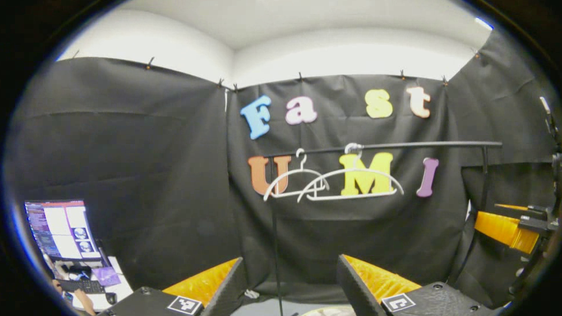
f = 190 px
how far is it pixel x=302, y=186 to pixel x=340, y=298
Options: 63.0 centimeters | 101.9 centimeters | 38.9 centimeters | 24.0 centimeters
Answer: 101.9 centimeters
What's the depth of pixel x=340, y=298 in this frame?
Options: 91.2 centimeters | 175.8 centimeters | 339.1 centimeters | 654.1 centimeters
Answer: 91.2 centimeters
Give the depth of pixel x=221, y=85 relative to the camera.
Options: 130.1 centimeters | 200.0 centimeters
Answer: 130.1 centimeters
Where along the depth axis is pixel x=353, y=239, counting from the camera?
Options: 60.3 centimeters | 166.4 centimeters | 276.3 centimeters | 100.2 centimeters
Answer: 100.2 centimeters
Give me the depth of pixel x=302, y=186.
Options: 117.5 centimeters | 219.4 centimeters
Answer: 117.5 centimeters
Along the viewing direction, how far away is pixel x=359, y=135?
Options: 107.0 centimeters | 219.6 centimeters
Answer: 107.0 centimeters
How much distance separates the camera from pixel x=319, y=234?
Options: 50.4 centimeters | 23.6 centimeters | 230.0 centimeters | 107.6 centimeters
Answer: 107.6 centimeters
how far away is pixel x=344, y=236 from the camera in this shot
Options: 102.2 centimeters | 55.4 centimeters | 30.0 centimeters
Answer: 102.2 centimeters
